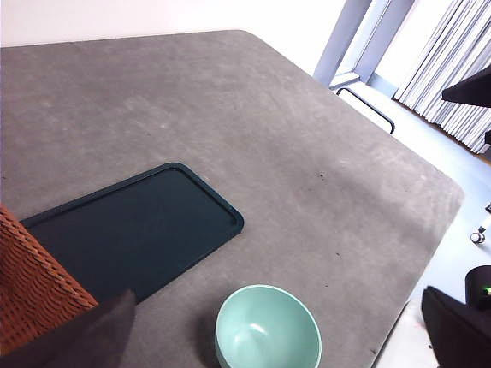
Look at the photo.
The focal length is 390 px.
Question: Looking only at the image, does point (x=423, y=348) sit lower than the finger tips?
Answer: yes

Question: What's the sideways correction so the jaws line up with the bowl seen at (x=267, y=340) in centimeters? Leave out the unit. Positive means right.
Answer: -1.7

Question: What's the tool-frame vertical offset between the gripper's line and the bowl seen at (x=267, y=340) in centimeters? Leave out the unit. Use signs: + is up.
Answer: -24.4

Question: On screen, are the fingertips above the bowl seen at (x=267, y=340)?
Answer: yes

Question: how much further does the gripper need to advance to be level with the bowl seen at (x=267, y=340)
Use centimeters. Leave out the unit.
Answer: 27.7

